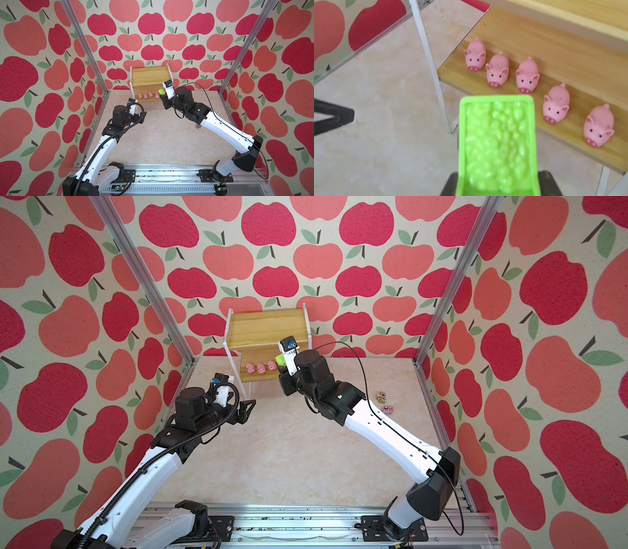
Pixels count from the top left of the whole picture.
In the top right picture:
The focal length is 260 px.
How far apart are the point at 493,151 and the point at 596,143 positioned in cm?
26.3

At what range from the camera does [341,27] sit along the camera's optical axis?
0.660 m

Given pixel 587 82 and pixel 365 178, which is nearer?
pixel 587 82

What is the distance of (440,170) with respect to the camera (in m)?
0.496

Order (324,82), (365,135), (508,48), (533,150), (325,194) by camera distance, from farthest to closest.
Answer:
(324,82) → (365,135) → (325,194) → (508,48) → (533,150)

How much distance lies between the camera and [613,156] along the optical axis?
0.310m

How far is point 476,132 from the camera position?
90 millimetres

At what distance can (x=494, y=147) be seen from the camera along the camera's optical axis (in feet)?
0.290

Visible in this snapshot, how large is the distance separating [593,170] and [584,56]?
0.197 meters

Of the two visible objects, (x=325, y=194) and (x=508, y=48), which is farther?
(x=325, y=194)

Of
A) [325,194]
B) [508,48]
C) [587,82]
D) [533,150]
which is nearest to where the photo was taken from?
[533,150]

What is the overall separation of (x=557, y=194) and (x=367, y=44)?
0.757 metres

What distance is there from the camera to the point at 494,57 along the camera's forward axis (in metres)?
0.372

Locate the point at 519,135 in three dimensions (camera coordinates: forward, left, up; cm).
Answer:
(8.8, -1.7, -1.1)

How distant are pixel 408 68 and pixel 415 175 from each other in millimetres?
231

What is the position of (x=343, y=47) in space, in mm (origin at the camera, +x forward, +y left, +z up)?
(698, 330, 131)

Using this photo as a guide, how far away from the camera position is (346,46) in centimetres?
70.5

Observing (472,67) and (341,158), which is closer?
(472,67)

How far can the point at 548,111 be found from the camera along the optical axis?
0.326 m

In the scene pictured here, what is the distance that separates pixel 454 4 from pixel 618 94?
53.6 centimetres

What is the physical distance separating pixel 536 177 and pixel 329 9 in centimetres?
67.3

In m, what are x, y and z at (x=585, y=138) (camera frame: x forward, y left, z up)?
(0.315, -0.141, -0.044)

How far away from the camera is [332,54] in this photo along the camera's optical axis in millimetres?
686
